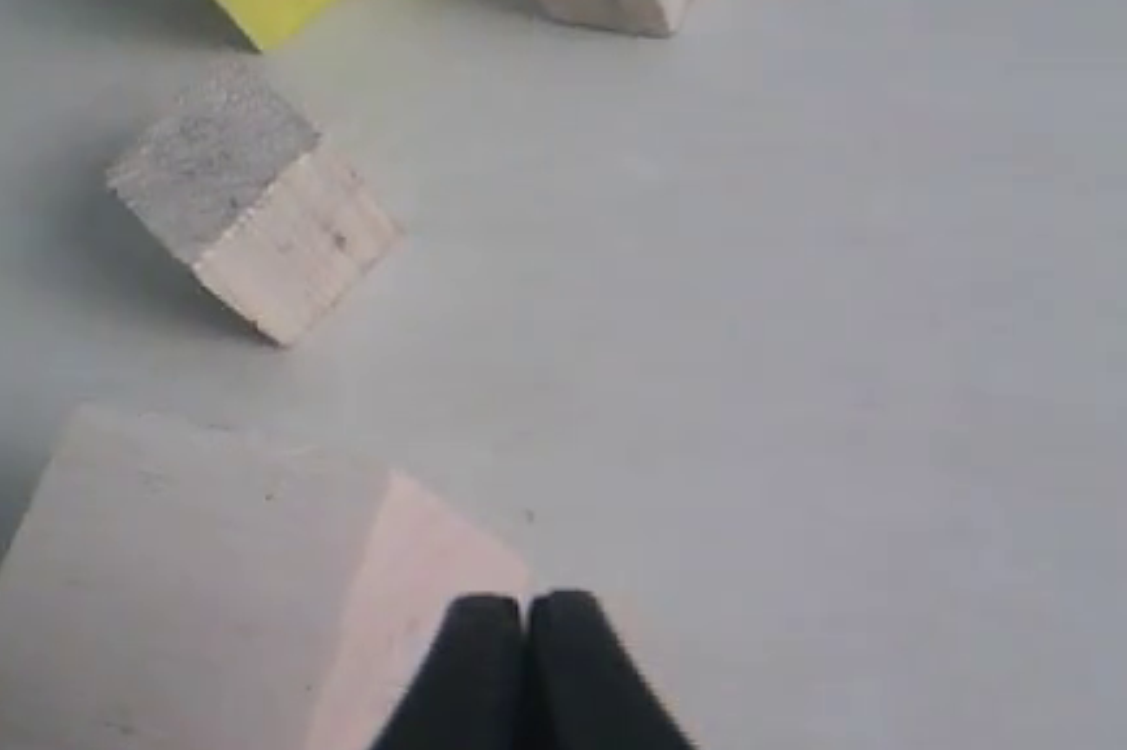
If the large pale wood cube @ <219, 602> were pushed to the left in the image, would it end up nearer the photo's centre? no
In a top-bottom mirrored copy of this photo, which side shows the smallest bare wood cube @ <238, 186>, left or right? left
Pulling a blind down over this picture from the top, which disappears first: the smallest bare wood cube @ <238, 186> or the large pale wood cube @ <219, 602>? the smallest bare wood cube
If the wrist turned the camera away from the smallest bare wood cube @ <238, 186>, would it be turning left or right? right
